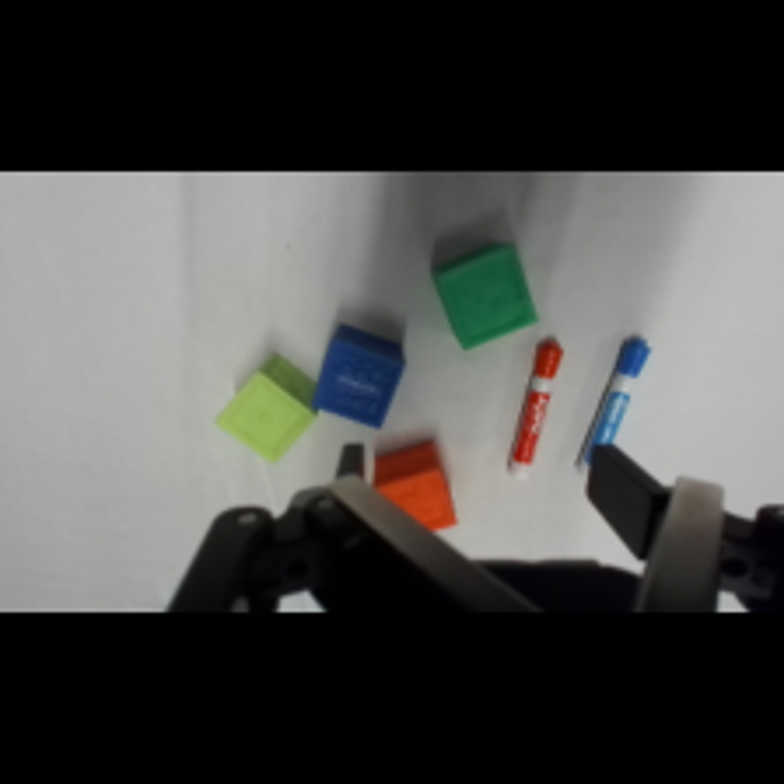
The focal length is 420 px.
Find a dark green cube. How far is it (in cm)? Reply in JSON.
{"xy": [484, 295], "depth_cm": 29.4}
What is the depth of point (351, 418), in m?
0.32
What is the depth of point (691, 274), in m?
0.34
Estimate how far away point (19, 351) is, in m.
0.35
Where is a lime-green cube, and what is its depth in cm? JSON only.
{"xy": [274, 411], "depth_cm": 32.0}
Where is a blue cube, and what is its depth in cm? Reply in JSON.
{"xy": [362, 372], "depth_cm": 31.1}
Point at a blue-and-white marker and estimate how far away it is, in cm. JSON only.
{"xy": [635, 351], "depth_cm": 34.8}
